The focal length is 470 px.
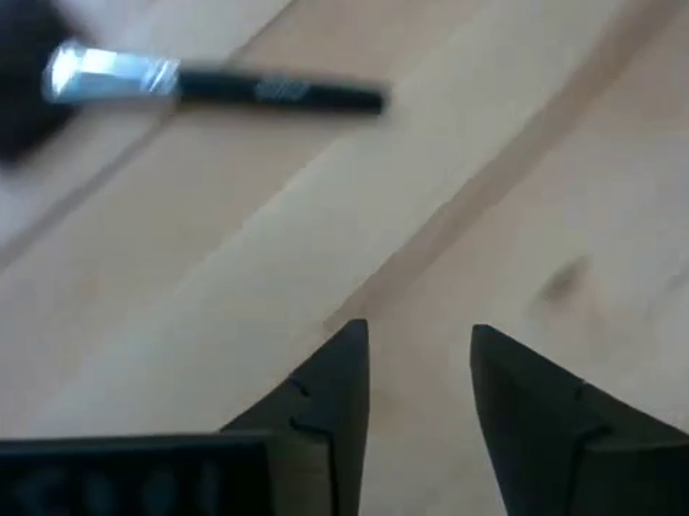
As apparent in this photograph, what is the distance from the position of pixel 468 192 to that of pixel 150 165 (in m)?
0.110

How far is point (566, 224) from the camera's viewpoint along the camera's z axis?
0.504 feet

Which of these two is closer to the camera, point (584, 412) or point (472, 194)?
point (584, 412)

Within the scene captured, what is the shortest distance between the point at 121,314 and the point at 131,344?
0.41 inches

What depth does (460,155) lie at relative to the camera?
16.1cm

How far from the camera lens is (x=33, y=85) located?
6.50 inches

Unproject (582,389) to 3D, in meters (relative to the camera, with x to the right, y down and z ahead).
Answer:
(0.038, 0.021, 0.070)

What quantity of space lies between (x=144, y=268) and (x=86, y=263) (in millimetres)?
19

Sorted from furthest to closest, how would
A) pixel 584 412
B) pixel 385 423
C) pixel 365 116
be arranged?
1. pixel 365 116
2. pixel 385 423
3. pixel 584 412

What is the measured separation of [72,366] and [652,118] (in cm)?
21.6

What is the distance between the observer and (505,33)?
170 mm

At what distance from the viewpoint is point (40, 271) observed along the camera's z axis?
0.160 m

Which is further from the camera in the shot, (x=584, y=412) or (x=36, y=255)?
(x=36, y=255)

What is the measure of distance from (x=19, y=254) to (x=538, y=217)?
174mm

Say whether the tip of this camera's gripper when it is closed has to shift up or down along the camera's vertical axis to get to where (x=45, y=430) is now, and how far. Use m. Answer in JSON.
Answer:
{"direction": "down", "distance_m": 0.033}

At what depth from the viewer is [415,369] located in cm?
14.7

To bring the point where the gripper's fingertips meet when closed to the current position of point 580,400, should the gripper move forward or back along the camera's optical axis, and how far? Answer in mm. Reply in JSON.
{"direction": "back", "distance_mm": 42}

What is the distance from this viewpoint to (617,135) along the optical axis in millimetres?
159

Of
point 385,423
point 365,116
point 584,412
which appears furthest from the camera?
point 365,116

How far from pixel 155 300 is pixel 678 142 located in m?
0.190

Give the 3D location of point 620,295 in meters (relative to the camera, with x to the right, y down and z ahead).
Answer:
(0.093, 0.013, 0.147)

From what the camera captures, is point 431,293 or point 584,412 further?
point 431,293

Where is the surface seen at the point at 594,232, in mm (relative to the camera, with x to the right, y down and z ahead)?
(86, -9, 152)

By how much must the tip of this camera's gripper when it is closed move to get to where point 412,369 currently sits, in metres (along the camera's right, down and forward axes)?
(0.002, 0.015, 0.039)

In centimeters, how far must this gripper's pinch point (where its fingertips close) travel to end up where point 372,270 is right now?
5.0

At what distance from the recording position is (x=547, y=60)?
167 mm

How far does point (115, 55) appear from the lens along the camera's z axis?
0.175 meters
